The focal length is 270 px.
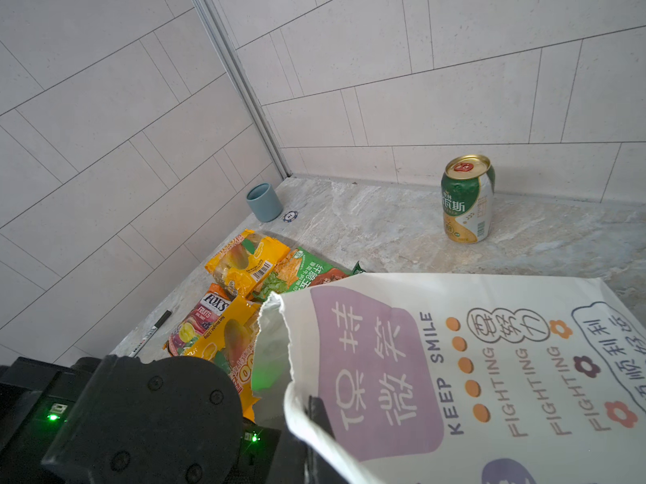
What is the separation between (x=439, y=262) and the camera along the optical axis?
441 mm

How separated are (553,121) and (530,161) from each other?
0.203 feet

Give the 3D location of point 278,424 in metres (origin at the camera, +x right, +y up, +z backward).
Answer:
(-0.031, -0.117, -0.176)

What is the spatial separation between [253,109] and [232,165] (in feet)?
0.520

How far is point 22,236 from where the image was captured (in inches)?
20.21

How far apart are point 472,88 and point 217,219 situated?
0.664m

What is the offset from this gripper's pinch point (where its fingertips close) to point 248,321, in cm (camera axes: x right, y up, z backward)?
(-11.4, -6.4, -33.5)

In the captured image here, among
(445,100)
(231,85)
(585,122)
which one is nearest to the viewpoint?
(585,122)

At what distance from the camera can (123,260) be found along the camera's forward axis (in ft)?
2.120

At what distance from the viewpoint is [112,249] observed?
625 mm

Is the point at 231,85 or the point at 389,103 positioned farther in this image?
the point at 231,85

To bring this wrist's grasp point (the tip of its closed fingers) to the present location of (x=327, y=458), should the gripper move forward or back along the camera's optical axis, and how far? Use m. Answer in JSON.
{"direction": "back", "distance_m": 0.026}

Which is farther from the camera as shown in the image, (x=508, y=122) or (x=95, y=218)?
(x=95, y=218)

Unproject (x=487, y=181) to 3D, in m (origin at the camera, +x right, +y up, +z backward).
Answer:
(0.213, 0.072, -0.377)

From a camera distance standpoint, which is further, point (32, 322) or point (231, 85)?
point (231, 85)

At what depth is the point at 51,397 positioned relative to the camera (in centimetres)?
11.0

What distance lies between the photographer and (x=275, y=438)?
167mm

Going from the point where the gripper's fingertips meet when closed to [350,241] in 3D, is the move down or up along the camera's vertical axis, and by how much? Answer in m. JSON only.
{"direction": "up", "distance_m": 0.055}

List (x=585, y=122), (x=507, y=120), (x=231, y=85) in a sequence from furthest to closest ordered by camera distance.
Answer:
(x=231, y=85)
(x=507, y=120)
(x=585, y=122)

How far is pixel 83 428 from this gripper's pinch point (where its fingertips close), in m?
0.090

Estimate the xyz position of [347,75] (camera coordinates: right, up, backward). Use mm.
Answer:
(46, 307, -566)

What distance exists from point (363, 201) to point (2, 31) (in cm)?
71.4

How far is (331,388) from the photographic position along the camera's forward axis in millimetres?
111

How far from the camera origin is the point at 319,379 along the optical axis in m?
0.109

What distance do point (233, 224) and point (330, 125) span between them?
398mm

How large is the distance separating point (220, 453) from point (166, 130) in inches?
28.77

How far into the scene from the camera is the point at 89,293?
60.8cm
